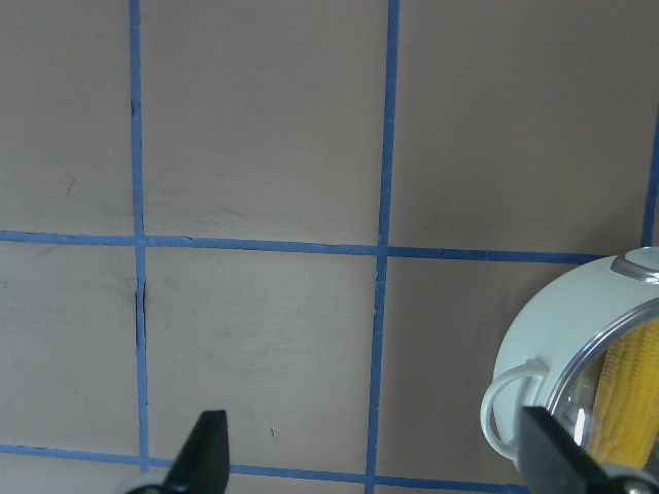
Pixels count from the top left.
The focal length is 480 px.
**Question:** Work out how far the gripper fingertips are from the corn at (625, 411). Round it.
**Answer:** Distance is 0.30 meters.

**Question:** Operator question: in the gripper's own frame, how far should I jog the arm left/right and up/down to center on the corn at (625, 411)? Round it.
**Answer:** You'd move 0.21 meters to the right and 0.09 meters down.

